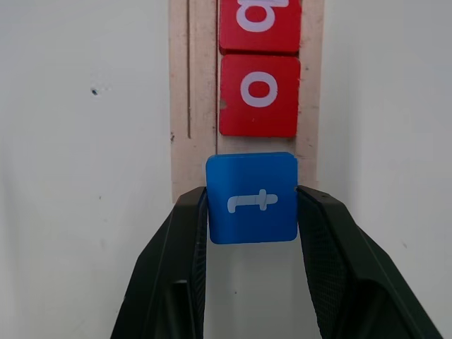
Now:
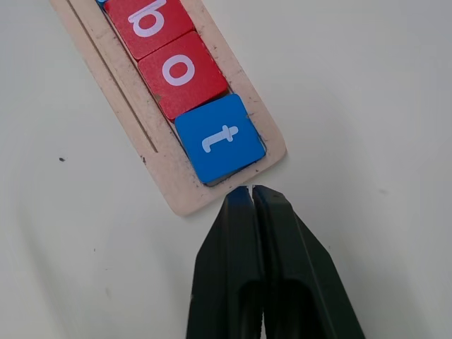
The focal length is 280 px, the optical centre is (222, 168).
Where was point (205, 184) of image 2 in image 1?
moved
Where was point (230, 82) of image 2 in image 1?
moved
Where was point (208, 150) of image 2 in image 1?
moved
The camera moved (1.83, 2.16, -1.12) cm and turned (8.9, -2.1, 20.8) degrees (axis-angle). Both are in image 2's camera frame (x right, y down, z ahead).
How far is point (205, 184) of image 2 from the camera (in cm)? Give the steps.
In image 1: it moved, so can't triangulate
Estimated depth ≈ 12.6 cm
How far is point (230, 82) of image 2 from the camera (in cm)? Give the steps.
In image 1: it moved, so can't triangulate
Estimated depth ≈ 13.2 cm
